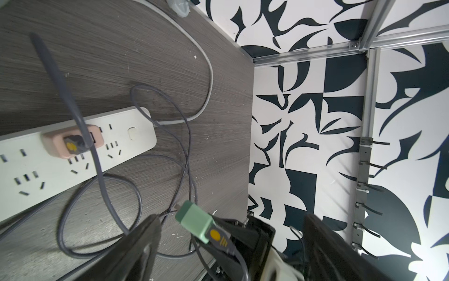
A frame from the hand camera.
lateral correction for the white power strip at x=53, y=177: left
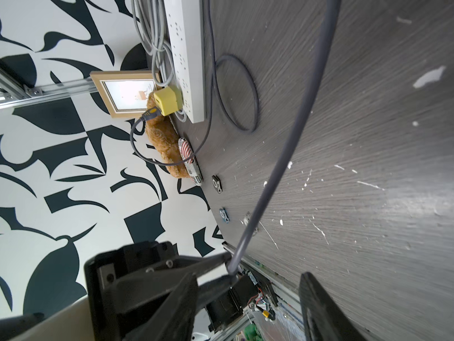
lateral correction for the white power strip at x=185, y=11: left
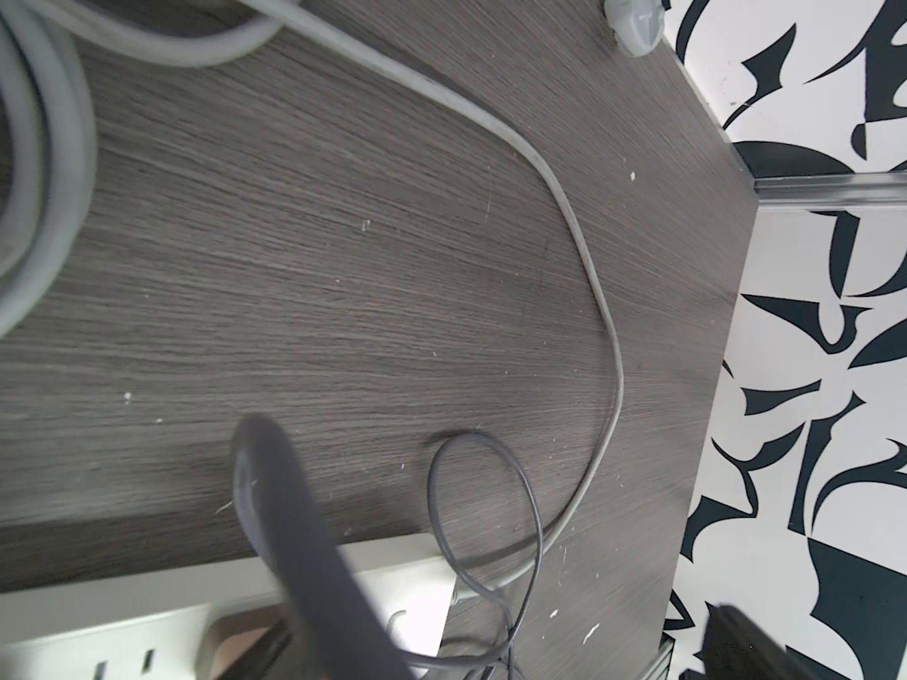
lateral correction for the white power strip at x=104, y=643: left
